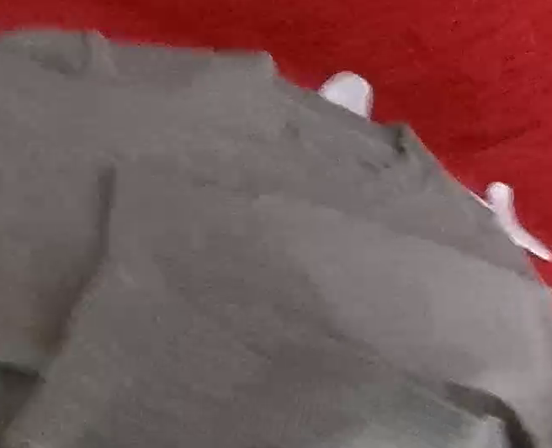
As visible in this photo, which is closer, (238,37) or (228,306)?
(228,306)

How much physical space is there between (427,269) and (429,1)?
167mm

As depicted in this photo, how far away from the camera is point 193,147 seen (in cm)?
27.0

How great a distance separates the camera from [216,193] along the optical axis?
249 mm

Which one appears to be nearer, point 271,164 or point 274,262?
point 274,262

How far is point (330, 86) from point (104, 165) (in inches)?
7.83

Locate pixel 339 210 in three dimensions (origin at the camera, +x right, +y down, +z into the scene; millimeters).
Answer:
(39, -9, 316)

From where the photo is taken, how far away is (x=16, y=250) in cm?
19.0

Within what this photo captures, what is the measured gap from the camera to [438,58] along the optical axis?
1.111 feet

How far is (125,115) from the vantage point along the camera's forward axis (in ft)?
0.828

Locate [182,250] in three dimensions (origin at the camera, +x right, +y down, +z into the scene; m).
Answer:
(-0.040, 0.011, 0.222)

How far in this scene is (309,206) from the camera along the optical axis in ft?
0.913

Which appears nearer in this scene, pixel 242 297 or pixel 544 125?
pixel 242 297

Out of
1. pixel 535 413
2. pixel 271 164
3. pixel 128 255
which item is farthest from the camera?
pixel 535 413

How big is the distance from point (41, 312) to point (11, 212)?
0.048 meters

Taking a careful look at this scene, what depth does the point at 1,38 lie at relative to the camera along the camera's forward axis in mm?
241

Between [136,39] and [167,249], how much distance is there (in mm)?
148

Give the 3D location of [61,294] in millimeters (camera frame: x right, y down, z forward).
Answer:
(-83, 27, 189)

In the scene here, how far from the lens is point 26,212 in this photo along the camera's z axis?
0.657 feet

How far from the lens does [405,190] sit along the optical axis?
14.47 inches

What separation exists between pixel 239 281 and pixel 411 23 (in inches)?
8.24

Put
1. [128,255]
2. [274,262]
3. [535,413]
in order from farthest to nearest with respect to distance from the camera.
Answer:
1. [535,413]
2. [274,262]
3. [128,255]
